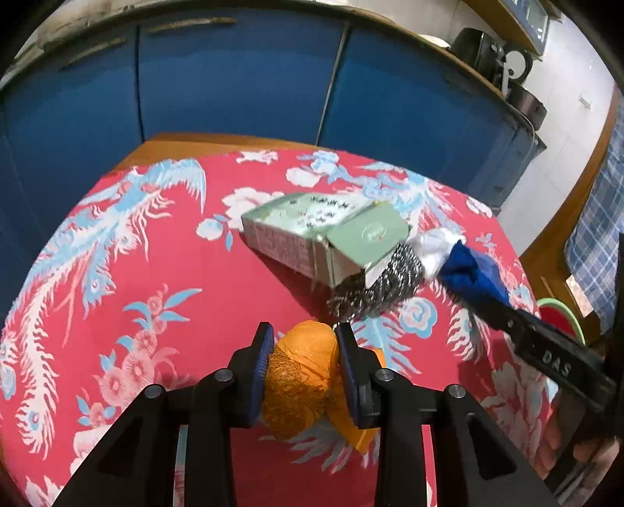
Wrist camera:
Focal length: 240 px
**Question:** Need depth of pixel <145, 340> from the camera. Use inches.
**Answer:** approximately 4.6 inches

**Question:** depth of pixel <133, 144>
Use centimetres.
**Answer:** approximately 33.4 centimetres

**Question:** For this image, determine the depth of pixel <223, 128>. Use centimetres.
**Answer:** approximately 40.0 centimetres

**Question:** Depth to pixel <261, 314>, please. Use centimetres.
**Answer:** approximately 14.5 centimetres

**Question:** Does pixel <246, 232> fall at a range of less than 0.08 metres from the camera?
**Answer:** nope

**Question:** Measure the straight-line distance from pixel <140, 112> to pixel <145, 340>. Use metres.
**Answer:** approximately 0.431 metres

